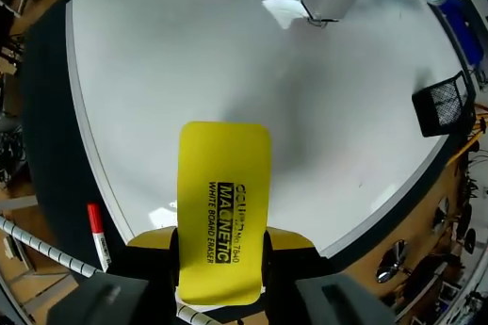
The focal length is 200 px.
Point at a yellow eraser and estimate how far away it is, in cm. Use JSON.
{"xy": [222, 157], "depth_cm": 9.5}
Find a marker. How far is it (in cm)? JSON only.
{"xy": [93, 207], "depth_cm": 19.8}
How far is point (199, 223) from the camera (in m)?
0.091
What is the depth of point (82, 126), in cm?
20.7
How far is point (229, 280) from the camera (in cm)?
8.6
